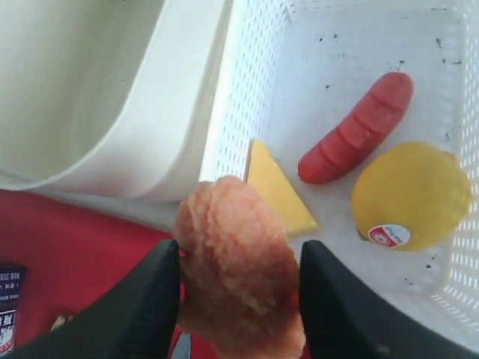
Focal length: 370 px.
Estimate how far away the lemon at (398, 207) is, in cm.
19.6
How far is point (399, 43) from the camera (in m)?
0.26
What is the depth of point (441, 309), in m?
0.20
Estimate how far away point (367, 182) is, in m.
0.21
